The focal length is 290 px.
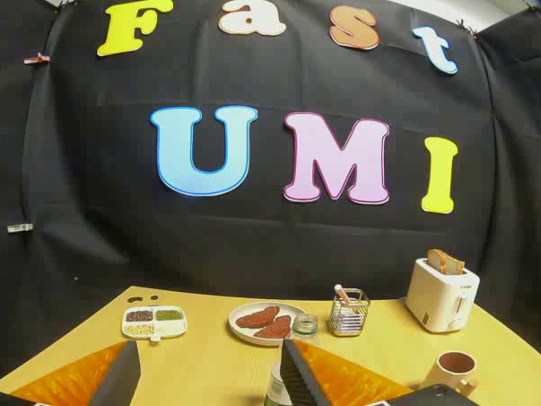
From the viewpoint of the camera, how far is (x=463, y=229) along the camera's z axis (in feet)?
3.241

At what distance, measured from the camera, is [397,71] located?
0.942 m

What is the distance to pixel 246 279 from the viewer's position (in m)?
0.866

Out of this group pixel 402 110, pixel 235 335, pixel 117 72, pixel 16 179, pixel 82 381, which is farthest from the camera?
pixel 402 110

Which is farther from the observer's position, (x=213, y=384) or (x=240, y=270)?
(x=240, y=270)

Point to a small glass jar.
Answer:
(306,326)

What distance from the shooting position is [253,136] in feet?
2.824

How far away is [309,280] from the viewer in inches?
34.87

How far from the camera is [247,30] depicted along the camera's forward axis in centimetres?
86.4

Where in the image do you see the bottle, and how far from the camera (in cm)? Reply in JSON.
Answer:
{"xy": [277, 398], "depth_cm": 29.0}

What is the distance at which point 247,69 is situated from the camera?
862 mm

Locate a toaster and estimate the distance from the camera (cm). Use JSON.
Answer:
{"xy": [442, 293], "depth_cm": 58.9}

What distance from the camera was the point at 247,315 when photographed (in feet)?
2.287

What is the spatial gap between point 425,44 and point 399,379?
4.483 feet

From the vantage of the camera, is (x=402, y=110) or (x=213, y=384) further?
(x=402, y=110)

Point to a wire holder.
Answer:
(351,313)

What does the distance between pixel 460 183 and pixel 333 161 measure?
570mm

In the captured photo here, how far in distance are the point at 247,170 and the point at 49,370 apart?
762 millimetres

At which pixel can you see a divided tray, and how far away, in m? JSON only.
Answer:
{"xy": [154, 322], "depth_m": 0.581}

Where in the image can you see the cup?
(454, 371)

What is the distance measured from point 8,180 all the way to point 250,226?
0.788 metres

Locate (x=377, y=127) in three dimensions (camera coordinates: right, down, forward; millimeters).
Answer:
(364, -288, 914)

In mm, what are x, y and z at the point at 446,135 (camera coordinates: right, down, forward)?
(694, -309, 968)
